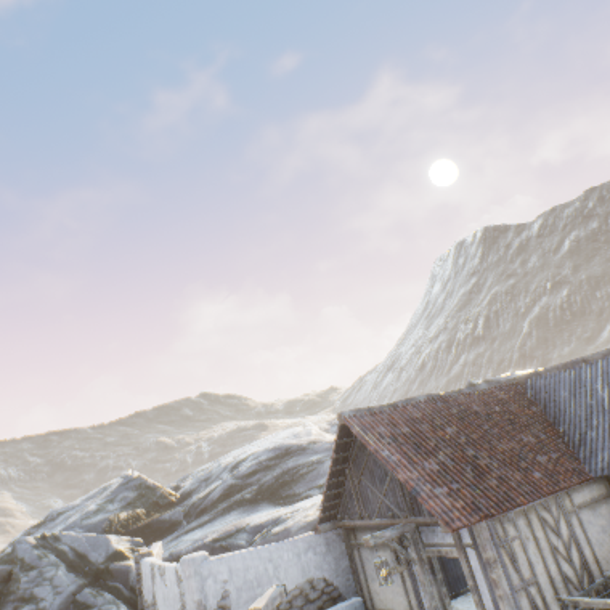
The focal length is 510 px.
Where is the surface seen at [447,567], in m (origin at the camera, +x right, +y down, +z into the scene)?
(4.57, 8.54, 19.16)

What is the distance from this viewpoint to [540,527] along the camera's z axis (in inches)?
556

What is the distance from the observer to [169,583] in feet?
58.2

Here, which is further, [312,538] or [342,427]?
[312,538]

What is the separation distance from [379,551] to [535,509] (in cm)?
462

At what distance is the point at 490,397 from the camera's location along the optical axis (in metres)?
18.6

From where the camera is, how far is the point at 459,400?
1795cm

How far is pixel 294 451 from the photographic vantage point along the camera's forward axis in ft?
109

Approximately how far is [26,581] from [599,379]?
22.9m

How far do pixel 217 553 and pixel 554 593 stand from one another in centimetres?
1536

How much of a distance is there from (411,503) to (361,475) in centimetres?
200

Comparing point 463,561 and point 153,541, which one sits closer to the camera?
point 463,561

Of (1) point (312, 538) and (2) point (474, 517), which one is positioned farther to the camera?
(1) point (312, 538)

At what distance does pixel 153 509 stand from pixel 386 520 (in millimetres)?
20583

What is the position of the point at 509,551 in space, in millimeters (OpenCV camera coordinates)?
(4619, 5553, 13387)

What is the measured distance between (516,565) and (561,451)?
430 centimetres

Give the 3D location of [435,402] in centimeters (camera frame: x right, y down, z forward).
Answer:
(405, 294, 1751)

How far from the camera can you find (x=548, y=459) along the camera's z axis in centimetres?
1581

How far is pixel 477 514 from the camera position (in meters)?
13.2

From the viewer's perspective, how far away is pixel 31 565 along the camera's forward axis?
74.6ft

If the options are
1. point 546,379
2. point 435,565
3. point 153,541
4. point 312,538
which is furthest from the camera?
point 153,541

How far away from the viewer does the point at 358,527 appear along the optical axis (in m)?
17.0

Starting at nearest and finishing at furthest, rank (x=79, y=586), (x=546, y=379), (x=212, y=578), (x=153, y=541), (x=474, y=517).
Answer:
(x=474, y=517) → (x=212, y=578) → (x=546, y=379) → (x=79, y=586) → (x=153, y=541)
